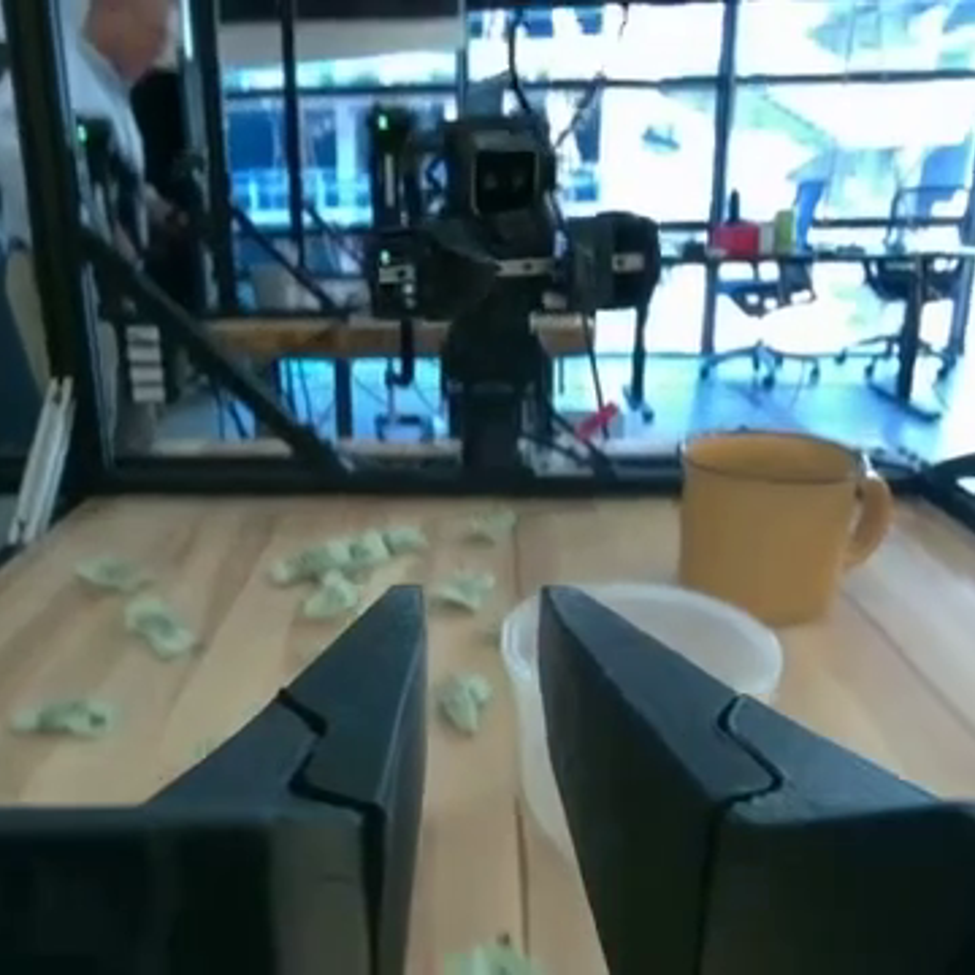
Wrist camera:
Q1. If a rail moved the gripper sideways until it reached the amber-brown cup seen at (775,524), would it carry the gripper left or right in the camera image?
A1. Right.

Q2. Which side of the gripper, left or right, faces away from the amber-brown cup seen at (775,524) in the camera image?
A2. Left.

